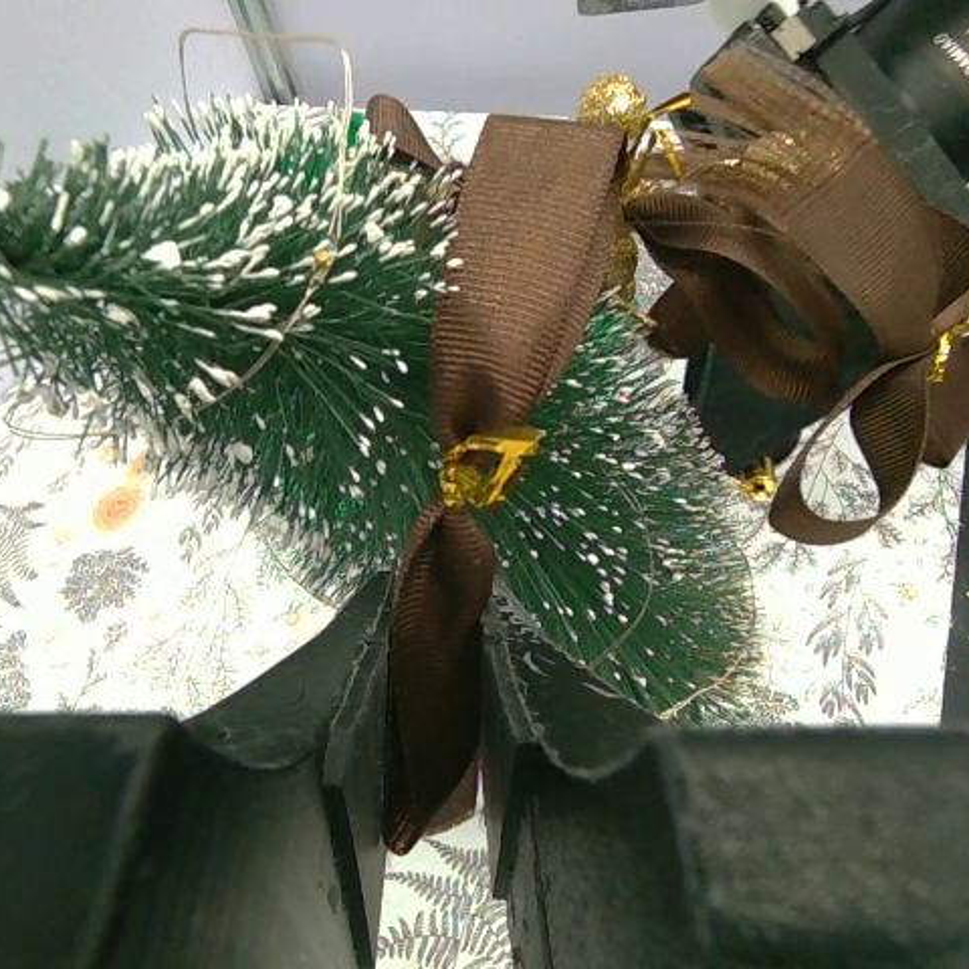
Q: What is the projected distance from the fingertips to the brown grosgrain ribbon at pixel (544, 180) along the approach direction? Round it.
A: Still 2 centimetres.
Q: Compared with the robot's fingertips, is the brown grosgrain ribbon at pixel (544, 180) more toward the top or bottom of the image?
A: The brown grosgrain ribbon at pixel (544, 180) is closer to the top edge than the robot's fingertips.
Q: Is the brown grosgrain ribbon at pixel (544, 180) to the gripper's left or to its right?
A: Right, judging by the image.
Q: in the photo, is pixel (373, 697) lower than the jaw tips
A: Yes.
